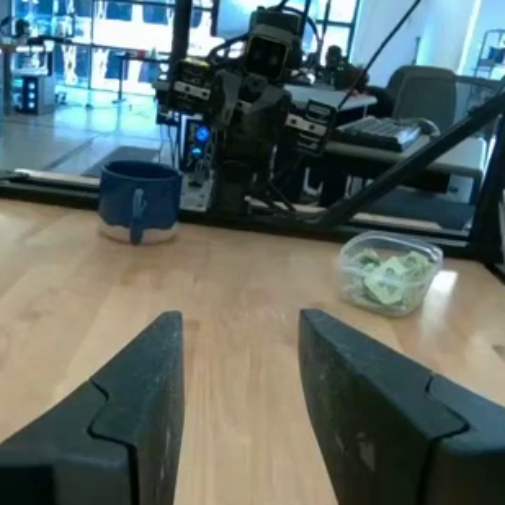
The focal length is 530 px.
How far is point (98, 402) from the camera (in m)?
0.068
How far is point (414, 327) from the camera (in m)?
0.526
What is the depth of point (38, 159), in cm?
369.5
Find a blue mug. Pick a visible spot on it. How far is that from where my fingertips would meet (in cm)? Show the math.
Where the fingertips would meet: pixel (238, 326), depth ≈ 11.0 cm
Blue mug: pixel (139, 190), depth ≈ 62.2 cm
Forward = object depth − fingertip depth = 62.2 − 11.0 = 51.2 cm
Right of the fingertips ≈ -6.8 cm
Down from the fingertips ≈ -7.0 cm
Straight-line distance = √(forward² + right² + down²) = √(51.2² + (-6.8)² + (-7.0)²) = 52.1 cm
